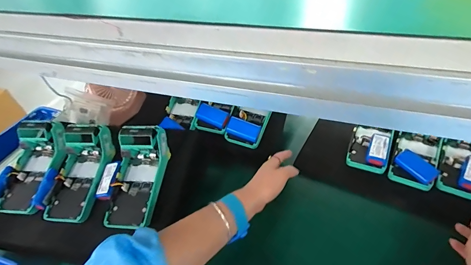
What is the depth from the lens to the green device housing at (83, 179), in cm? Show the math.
Edge pixels: (94, 126), (66, 222)
Real size across the line of sight ~ 17.5 cm
Size in the image = sqrt((94 - 66)**2 + (222 - 126)**2) = 100 px
Focal length ~ 290 px
Depth = focal length * real size / size in the image = 290 * 17.5 / 100 = 50.8 cm
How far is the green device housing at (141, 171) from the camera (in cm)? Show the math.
Edge pixels: (147, 126), (129, 230)
Real size across the line of sight ~ 18.0 cm
Size in the image = sqrt((147 - 129)**2 + (230 - 126)**2) = 106 px
Depth = focal length * real size / size in the image = 290 * 18.0 / 106 = 49.2 cm
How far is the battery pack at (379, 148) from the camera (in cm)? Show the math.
Edge pixels: (381, 134), (375, 166)
Real size across the line of sight ~ 6.3 cm
Size in the image = sqrt((381 - 375)**2 + (166 - 134)**2) = 33 px
Depth = focal length * real size / size in the image = 290 * 6.3 / 33 = 55.4 cm
